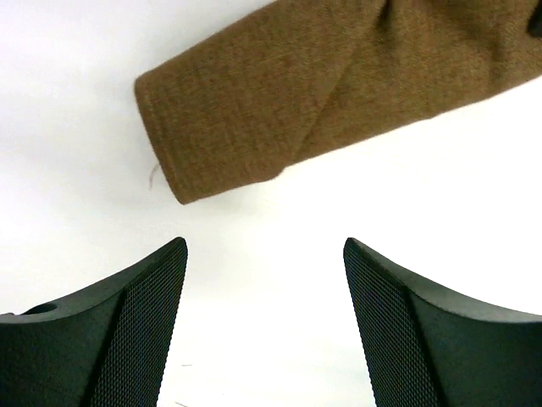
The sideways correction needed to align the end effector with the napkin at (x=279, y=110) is 0.009 m to the right.
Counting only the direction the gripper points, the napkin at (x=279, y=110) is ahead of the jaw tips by 0.078 m.
